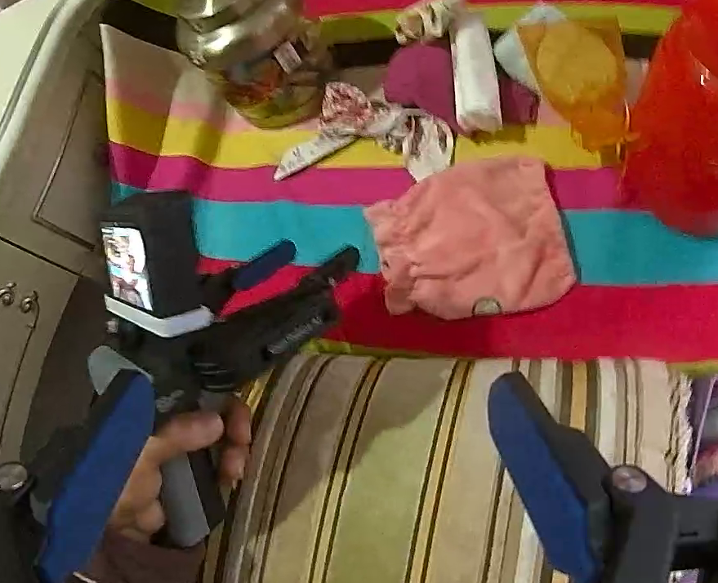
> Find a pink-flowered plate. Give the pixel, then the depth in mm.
No pink-flowered plate in view, so I can't say.
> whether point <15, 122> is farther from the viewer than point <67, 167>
No.
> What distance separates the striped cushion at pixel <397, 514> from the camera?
I'd say 301 millimeters.
